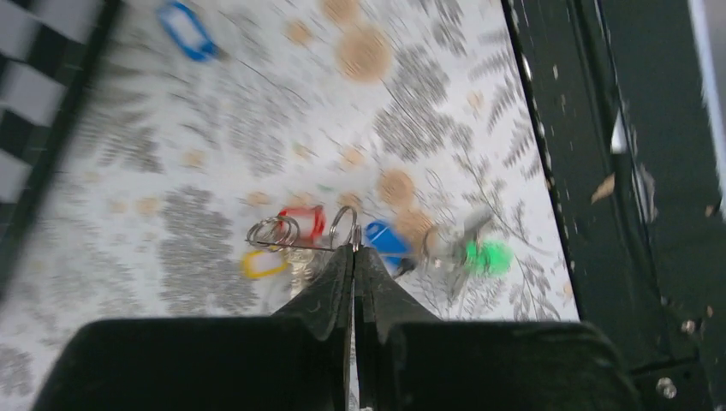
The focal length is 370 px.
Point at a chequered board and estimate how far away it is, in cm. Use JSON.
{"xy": [46, 26], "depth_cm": 27.1}
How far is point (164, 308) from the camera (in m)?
0.326
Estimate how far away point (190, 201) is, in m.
0.309
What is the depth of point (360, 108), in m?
0.289
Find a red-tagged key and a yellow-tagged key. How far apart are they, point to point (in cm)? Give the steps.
Red-tagged key: pixel (308, 217), depth ~ 30.6 cm
Yellow-tagged key: pixel (263, 263), depth ~ 31.4 cm
Gap in the image plane ~ 5.6 cm
Depth gap = 31.4 - 30.6 = 0.8 cm
Distance = sqrt(gap in the image plane**2 + depth gap**2) = sqrt(5.6**2 + 0.8**2) = 5.7 cm
